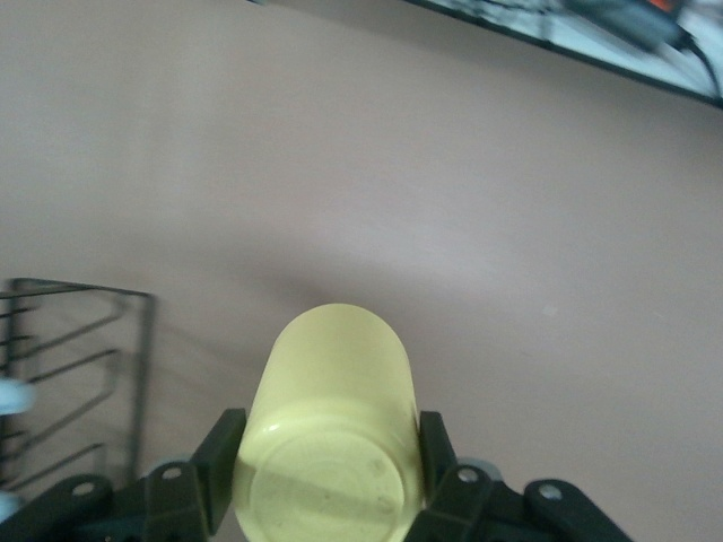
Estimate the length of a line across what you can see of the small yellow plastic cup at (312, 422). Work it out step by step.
Actual size ≈ 5.3 cm
Opposite edges: (247, 422), (416, 422)
Size in pixels = 416 − 247 = 169 px
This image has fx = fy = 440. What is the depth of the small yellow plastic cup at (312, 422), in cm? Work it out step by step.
Distance = focal length × actual size / size in pixels = 440 × 5.3 / 169 = 13.8 cm
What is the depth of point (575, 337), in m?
0.380
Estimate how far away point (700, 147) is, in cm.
37.0
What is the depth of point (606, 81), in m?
0.372
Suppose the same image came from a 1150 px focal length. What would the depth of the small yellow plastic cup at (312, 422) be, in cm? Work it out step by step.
Distance = focal length × actual size / size in pixels = 1150 × 5.3 / 169 = 36.1 cm
